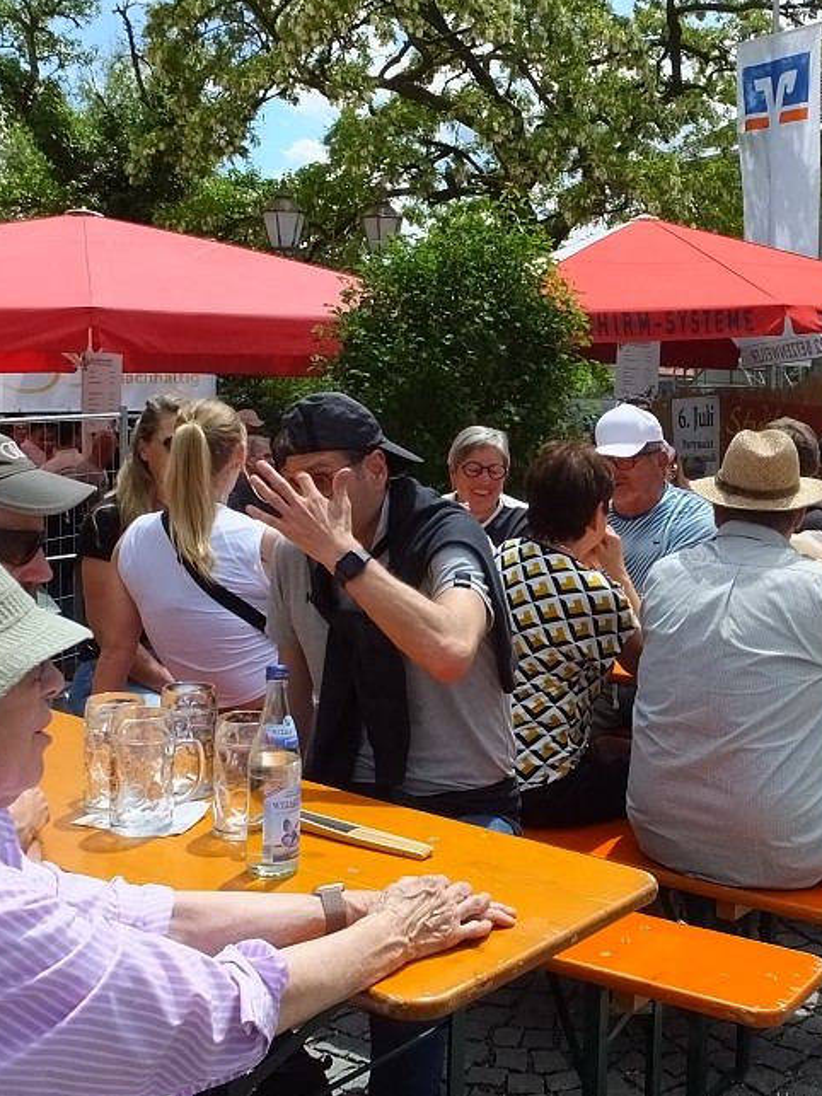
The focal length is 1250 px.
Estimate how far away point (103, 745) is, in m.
2.818
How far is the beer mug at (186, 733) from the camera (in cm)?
298.0
